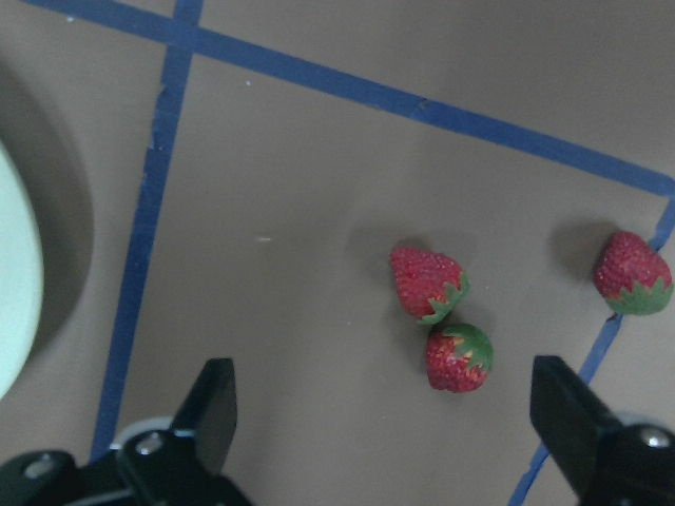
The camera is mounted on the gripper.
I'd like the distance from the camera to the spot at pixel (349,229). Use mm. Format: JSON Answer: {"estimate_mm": 224}
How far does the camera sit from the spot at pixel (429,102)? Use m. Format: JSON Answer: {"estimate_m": 0.209}
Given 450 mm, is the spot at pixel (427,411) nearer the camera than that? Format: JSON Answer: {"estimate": true}
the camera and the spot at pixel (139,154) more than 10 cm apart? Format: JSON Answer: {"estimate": true}
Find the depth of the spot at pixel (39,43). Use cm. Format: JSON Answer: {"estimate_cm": 18.4}
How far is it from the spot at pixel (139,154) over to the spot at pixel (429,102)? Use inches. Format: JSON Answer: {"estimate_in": 4.8}
